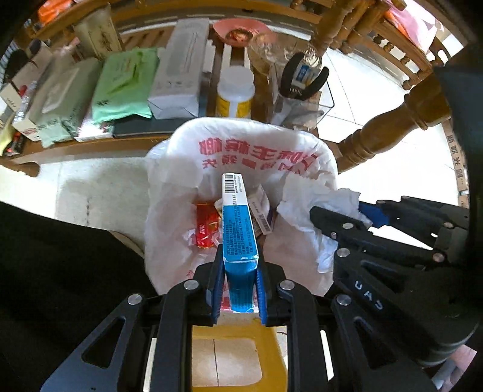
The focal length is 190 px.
- Suppose the white bottle located at (235,93) and the red wrapper traded spots. Would the white bottle located at (235,93) then be farther from the camera than the red wrapper?
(A) no
(B) yes
- (B)
- With y pointing up, when moving the mouse from the red wrapper to the white bottle located at (235,93), is the vertical offset negative or positive?
(A) positive
(B) negative
- (A)
- If a function returns true when its first argument is farther from the camera, does `check(the red wrapper, the white bottle located at (235,93))` return true?
(A) yes
(B) no
- (A)
